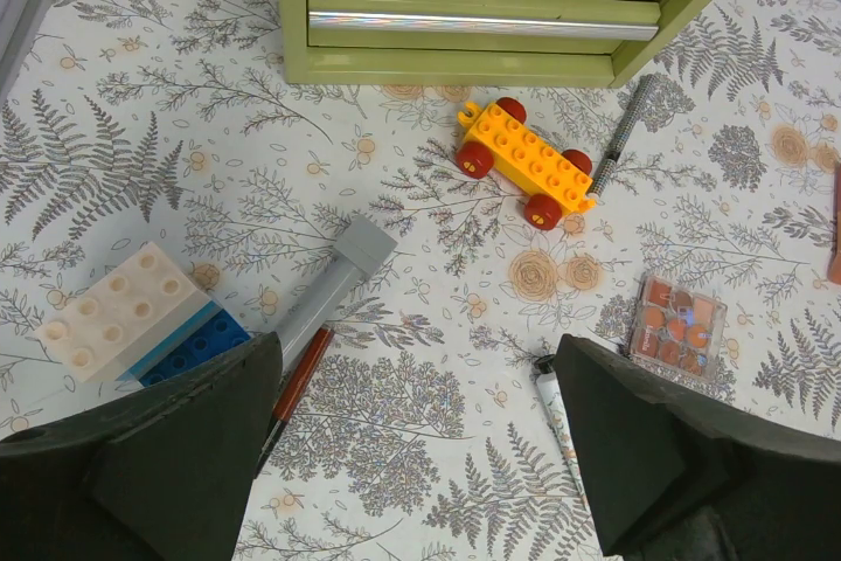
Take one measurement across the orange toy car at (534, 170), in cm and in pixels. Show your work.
Actual span ~ 11.8 cm
Opposite edges: (459, 112), (586, 210)
Span in pixels = sqrt((586 - 459)**2 + (210 - 112)**2) = 160 px
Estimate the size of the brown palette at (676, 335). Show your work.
Actual span ~ 6.3 cm
Opposite edges: (667, 366), (691, 291)
Span in pixels = sqrt((691 - 667)**2 + (366 - 291)**2) = 79 px
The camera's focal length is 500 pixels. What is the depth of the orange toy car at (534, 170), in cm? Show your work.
Distance = focal length * actual span / span in pixels = 500 * 11.8 / 160 = 36.9 cm
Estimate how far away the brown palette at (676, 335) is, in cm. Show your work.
Distance = focal length * actual span / span in pixels = 500 * 6.3 / 79 = 39.9 cm
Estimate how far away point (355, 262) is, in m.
0.321
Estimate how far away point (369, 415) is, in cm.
33.6
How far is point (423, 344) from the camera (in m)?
0.352
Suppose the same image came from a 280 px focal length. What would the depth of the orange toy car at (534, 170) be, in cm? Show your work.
Distance = focal length * actual span / span in pixels = 280 * 11.8 / 160 = 20.6 cm
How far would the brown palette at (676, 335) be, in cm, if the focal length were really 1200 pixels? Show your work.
Distance = focal length * actual span / span in pixels = 1200 * 6.3 / 79 = 95.7 cm
